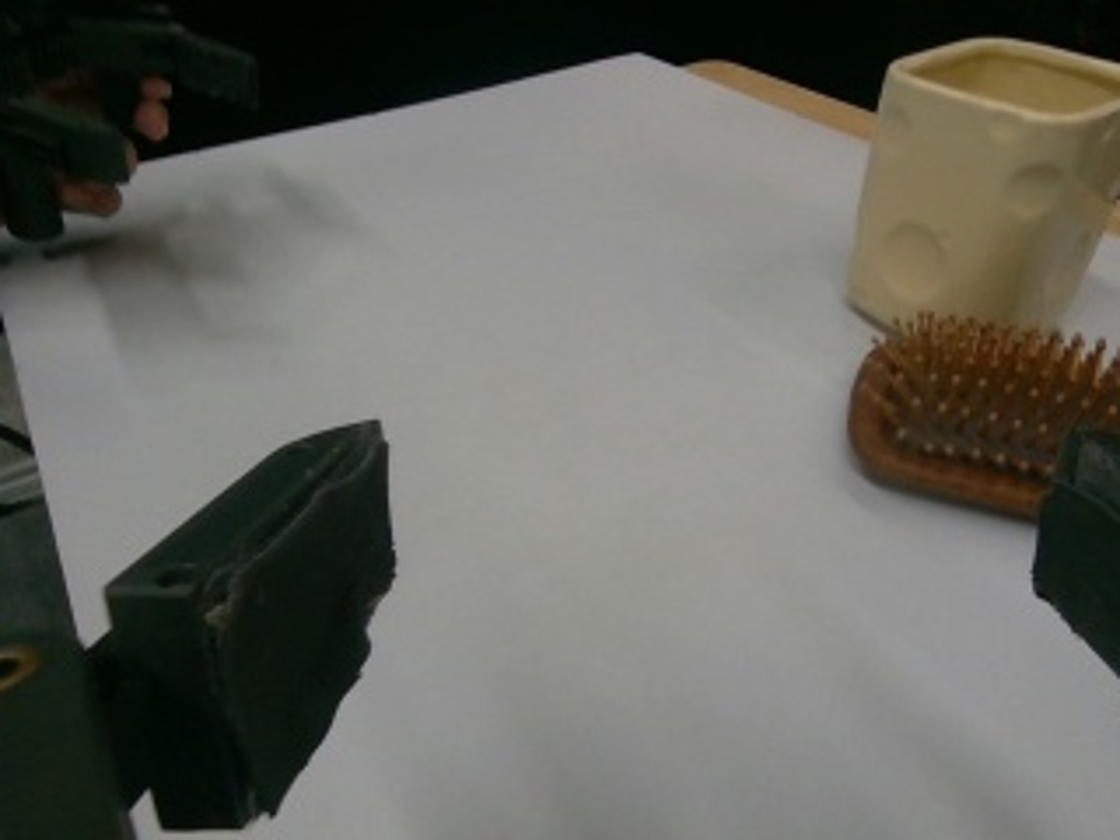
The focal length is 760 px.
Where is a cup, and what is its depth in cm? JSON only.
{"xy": [1016, 117], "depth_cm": 25.7}
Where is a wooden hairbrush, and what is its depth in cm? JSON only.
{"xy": [974, 393], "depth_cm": 26.2}
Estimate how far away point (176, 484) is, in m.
0.279
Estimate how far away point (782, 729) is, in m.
0.207
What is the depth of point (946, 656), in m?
0.223
